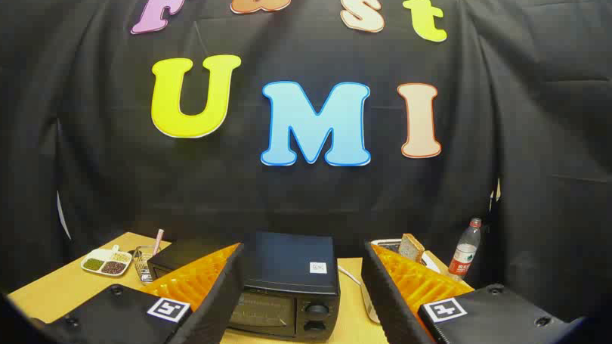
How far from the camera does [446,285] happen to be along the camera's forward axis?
8.5 centimetres

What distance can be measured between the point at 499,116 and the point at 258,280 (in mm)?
1003

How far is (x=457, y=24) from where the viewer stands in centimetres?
71.5

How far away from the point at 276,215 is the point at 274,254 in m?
0.302

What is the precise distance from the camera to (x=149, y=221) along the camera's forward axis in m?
0.714

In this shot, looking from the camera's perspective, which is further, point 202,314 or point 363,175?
point 363,175

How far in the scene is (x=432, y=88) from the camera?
74.7 cm

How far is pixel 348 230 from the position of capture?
77.2 cm

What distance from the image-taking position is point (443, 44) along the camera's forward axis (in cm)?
73.5

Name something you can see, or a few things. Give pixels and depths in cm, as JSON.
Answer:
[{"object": "plastic bottle", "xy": [465, 248], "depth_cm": 52.5}, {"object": "bread slice", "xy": [412, 246], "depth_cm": 45.7}, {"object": "pink straw", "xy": [158, 241], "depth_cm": 52.7}, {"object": "black toaster oven", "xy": [288, 289], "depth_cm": 32.7}]

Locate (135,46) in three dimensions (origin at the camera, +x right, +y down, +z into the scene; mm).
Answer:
(-672, -526, 635)

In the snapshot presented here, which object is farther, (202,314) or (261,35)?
(261,35)

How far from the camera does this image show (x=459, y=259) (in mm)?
532

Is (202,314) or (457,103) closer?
(202,314)

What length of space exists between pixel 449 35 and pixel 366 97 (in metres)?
0.553

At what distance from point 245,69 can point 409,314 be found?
0.799 meters

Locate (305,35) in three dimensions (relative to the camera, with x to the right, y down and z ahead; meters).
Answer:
(-0.004, -0.527, 0.700)

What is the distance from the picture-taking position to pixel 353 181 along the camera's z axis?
758 mm
